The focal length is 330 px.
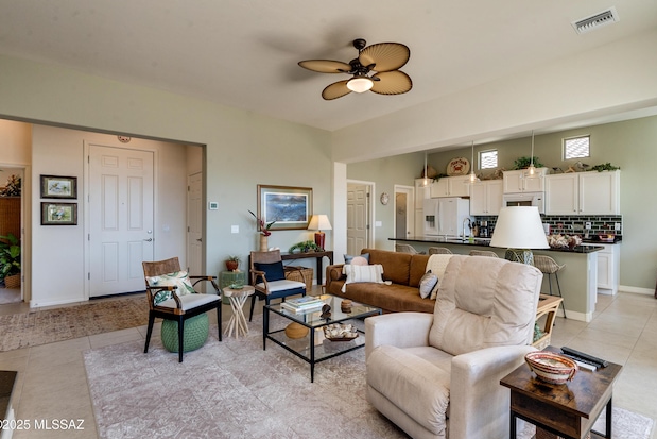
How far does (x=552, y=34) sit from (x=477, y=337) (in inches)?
109

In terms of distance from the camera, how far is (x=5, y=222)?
600cm

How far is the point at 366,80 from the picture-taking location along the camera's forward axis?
2.85 metres

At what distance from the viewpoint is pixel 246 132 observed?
5.19m

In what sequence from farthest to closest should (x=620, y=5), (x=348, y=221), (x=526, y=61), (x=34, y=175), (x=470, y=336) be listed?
(x=348, y=221) → (x=34, y=175) → (x=526, y=61) → (x=620, y=5) → (x=470, y=336)

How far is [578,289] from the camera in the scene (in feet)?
13.7

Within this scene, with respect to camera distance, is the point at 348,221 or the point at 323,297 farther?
the point at 348,221

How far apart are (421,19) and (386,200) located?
5.34 meters

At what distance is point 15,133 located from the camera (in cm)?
475

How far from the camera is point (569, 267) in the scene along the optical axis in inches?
169

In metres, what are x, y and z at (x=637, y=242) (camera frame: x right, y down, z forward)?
(5.41, 0.41, 5.70)

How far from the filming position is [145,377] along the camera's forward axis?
2647 mm

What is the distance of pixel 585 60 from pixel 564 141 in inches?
151

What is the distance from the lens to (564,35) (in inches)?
116

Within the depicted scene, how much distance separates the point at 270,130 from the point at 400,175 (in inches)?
155

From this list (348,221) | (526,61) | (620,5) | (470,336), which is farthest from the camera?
(348,221)

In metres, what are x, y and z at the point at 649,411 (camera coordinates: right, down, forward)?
(2.18, 1.30, 2.21)

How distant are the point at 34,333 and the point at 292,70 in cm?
405

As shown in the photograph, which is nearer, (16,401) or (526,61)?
(16,401)

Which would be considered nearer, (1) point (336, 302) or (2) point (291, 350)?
(2) point (291, 350)

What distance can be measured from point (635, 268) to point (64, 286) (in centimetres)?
932

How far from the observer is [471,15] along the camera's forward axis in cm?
266

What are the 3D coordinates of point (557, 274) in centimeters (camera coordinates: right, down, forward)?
(308, 74, 438)
